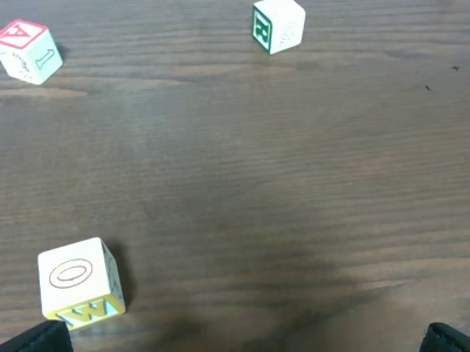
Query: Is the red-and-white block more than 9 centimeters wide, edge to edge?
Result: No
